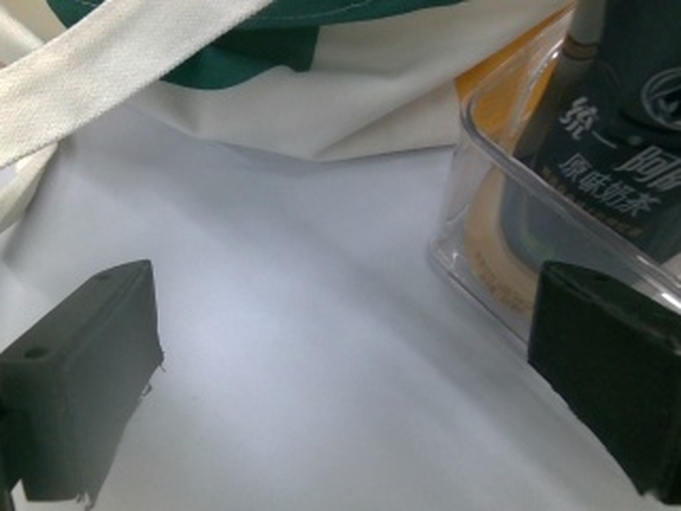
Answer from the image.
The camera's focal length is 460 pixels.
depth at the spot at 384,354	16.2 cm.
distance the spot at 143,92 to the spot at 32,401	13.2 cm.
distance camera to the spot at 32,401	6.0 cm.
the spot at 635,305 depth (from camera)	7.9 cm.
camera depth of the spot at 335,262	17.6 cm.
